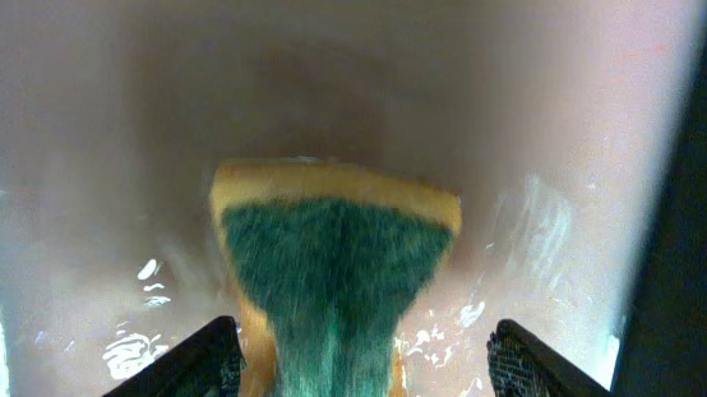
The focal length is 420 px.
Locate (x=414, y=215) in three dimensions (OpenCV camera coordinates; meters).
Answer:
(0.013, 0.003, 0.088)

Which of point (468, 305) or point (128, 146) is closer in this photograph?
point (128, 146)

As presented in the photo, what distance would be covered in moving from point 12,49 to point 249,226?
0.06 m

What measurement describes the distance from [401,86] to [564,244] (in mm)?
63

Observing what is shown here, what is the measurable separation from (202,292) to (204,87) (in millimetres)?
51

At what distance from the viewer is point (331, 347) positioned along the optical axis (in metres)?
0.09

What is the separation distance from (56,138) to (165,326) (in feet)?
0.17

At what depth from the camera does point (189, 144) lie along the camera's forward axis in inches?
3.75

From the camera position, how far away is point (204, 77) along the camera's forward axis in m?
0.09

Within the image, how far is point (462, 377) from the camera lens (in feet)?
0.40

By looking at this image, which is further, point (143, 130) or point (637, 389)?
point (637, 389)

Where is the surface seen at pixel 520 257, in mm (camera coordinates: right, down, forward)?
(46, 16, 113)

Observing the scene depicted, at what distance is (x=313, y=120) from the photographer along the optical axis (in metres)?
0.10

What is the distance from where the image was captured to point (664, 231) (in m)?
0.11

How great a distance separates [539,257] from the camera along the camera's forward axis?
11.3cm

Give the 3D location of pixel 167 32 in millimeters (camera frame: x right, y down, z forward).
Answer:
(-39, -35, 88)

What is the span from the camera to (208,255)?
0.338ft

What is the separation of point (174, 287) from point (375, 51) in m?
0.07

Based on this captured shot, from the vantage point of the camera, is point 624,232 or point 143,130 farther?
point 624,232

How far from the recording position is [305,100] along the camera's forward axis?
9.5cm

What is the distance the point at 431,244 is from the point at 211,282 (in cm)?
5.6
